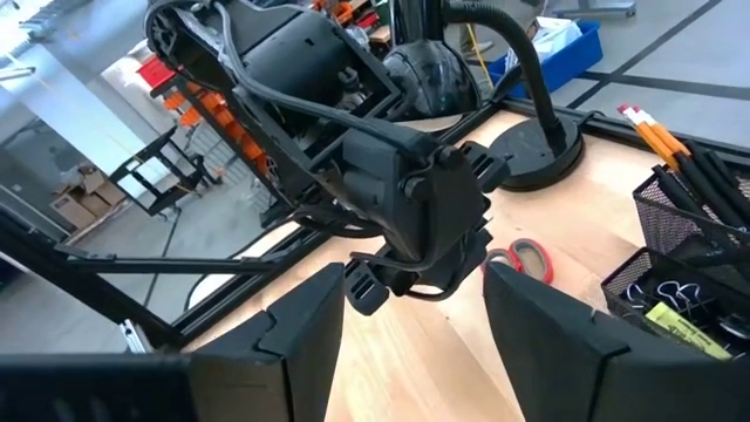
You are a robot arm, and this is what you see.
In this image, the orange pencil at (634, 117) sits on the gripper's right.
From the wrist cam's viewpoint, getting the tool on the orange pencil at (634, 117) means going up.
The separation between the fingertips and the red-handled scissors at (527, 257) measures 34.4cm.
